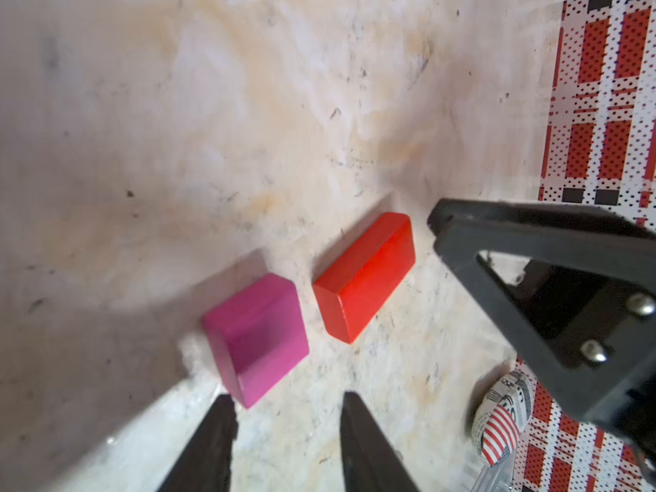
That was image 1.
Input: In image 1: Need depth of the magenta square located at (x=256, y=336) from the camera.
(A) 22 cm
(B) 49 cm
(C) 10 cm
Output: (C) 10 cm
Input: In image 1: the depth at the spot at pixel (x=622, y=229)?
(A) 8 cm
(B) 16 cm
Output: (B) 16 cm
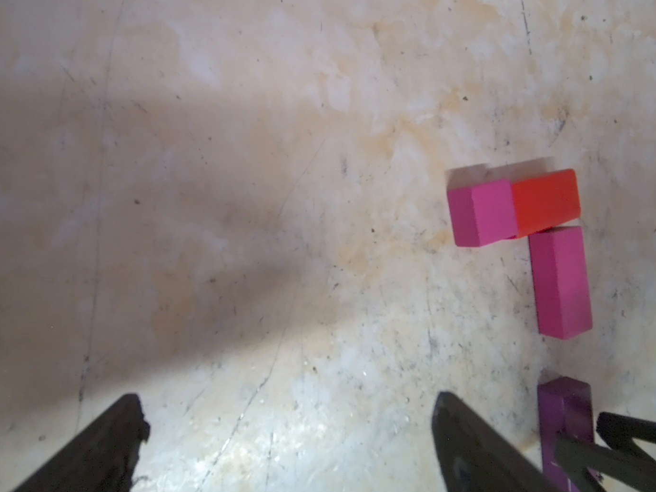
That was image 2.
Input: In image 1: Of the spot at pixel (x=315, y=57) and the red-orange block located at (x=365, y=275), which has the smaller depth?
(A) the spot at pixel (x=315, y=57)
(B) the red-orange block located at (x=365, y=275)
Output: (A) the spot at pixel (x=315, y=57)
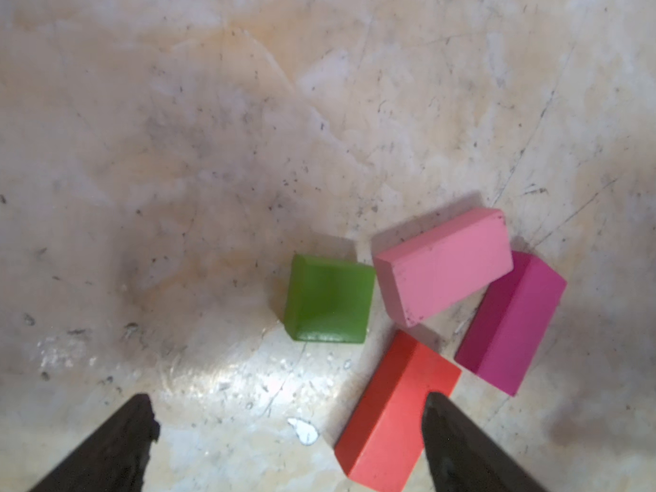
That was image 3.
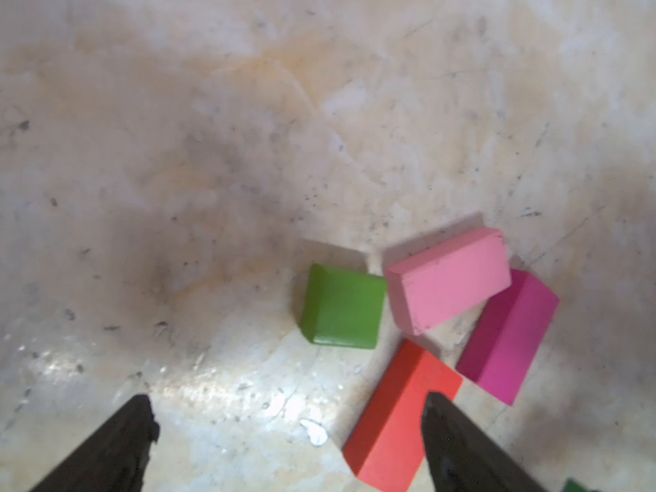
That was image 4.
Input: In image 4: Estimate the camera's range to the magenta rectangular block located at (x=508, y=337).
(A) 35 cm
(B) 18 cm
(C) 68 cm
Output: (B) 18 cm
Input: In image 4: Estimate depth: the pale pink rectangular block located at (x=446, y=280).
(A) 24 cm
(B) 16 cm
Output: (B) 16 cm
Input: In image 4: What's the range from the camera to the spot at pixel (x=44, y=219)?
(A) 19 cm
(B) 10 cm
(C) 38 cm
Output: (B) 10 cm
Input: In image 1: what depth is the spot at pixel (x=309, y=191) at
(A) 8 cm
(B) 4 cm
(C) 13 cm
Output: (C) 13 cm
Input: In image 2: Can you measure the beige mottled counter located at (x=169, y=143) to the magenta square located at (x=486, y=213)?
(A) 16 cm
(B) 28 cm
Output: (A) 16 cm
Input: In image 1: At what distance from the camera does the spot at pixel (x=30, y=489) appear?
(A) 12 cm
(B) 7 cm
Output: (B) 7 cm
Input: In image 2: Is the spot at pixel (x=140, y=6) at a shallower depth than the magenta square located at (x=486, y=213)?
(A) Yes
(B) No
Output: (A) Yes
